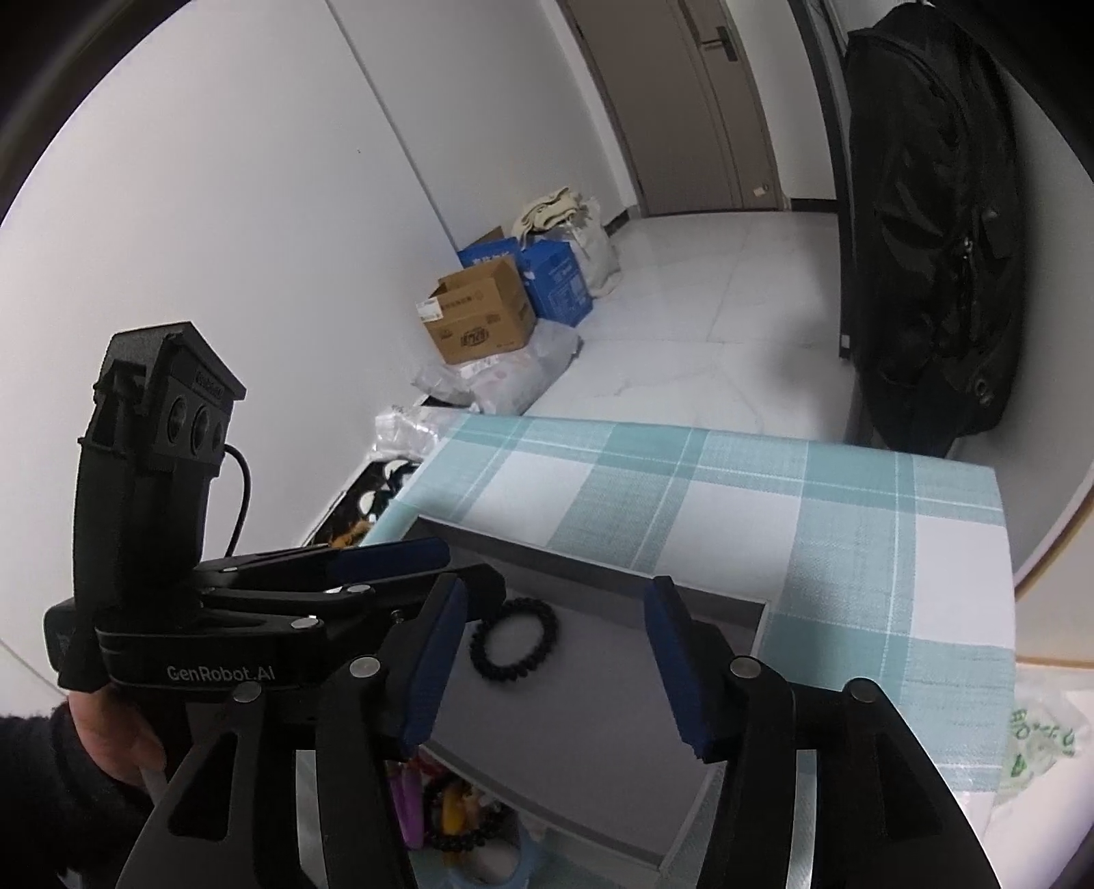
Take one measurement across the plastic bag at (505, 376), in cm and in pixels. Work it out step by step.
True size ≈ 41.5 cm
Endpoints: (446, 401), (578, 347)
Apparent size = sqrt((578 - 446)^2 + (401 - 347)^2) = 143 px
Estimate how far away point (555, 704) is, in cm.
18.3
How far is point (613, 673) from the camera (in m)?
0.186
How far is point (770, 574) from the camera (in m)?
0.193
